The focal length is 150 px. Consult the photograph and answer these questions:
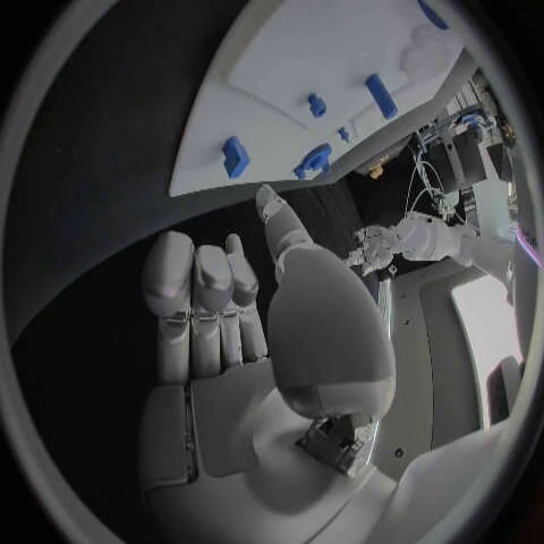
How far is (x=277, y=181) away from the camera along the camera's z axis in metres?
0.305

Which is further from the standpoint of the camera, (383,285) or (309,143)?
(383,285)

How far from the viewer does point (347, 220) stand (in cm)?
178.8

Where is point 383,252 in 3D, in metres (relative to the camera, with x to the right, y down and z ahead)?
(0.354, -0.049, 0.386)

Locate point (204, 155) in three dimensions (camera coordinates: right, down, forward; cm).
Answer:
(-5.8, -8.7, 12.0)

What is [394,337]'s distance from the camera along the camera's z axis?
162.8 cm

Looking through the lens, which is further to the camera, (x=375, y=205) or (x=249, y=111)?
(x=375, y=205)

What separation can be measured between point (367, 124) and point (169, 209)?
1.113 ft

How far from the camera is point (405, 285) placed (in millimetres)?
2075

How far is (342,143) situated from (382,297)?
9.016 ft

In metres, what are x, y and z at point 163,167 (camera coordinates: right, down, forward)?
(-0.093, -0.075, 0.106)

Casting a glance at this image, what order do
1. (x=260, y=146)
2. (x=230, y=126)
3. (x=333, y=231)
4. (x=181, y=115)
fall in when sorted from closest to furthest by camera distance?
(x=181, y=115), (x=230, y=126), (x=260, y=146), (x=333, y=231)

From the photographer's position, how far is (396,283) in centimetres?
223.4

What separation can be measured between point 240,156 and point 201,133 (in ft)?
0.121

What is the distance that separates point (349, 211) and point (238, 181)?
2192mm

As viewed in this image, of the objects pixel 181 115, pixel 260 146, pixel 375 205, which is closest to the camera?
pixel 181 115

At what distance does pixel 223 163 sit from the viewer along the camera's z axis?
4.96 inches

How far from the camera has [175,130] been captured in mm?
84

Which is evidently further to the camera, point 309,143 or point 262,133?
point 309,143

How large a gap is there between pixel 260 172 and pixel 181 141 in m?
0.144

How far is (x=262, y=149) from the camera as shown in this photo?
161 mm

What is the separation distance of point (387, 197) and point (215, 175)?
2928 millimetres

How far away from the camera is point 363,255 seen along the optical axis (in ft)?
1.406
